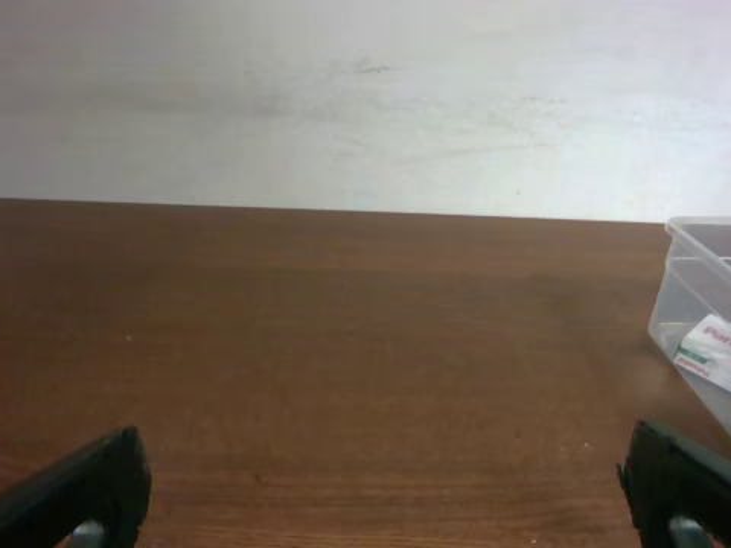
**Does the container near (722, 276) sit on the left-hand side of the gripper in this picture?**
No.

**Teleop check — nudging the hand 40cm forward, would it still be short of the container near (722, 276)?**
No.

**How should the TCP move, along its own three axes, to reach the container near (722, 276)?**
Right 22.6cm, down 7.5cm, forward 22.8cm.

